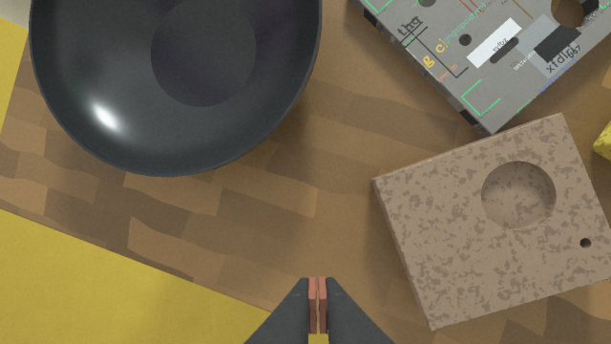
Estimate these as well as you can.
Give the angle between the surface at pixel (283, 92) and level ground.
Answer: roughly 37°
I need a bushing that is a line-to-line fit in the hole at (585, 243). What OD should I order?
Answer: roughly 5 mm
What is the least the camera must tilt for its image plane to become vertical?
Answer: roughly 83°
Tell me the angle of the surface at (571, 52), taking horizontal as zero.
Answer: roughly 0°
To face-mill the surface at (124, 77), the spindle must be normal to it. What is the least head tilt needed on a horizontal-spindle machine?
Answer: roughly 62°
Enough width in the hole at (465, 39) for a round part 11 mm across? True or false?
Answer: false
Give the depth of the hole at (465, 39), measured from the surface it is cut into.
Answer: roughly 6 mm
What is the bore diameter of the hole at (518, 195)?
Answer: roughly 36 mm
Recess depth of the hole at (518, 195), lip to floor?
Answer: roughly 6 mm
